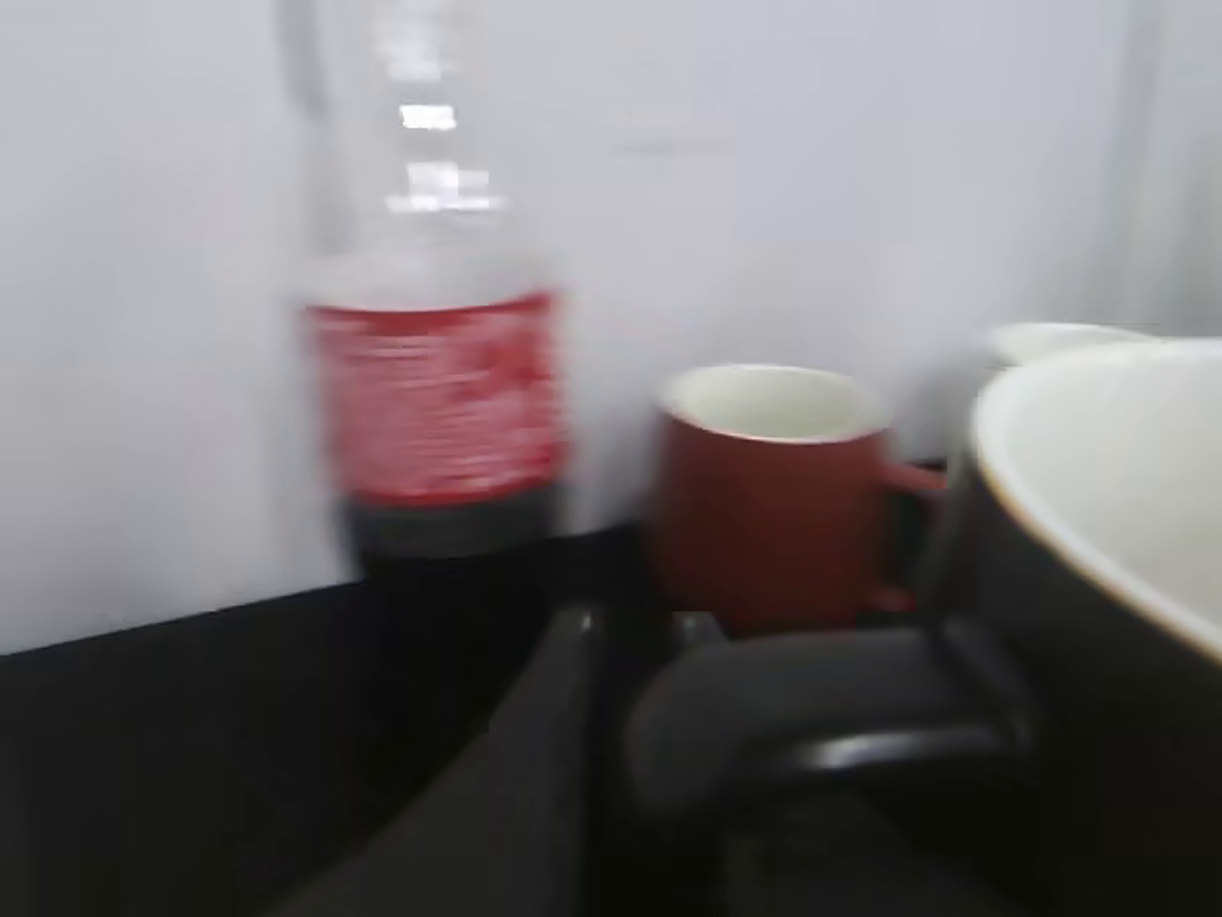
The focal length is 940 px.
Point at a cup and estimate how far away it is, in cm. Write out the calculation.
Position in the image: (774, 476)
Endpoints: (656, 491), (887, 511)
Size in the image = √((887 - 656)² + (511 - 491)²) = 232 px
True size ≈ 8.1 cm
Distance = focal length · true size / size in the image = 940 · 8.1 / 232 = 32.8 cm
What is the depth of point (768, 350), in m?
0.425
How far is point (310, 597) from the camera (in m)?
0.363
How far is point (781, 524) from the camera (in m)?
0.314
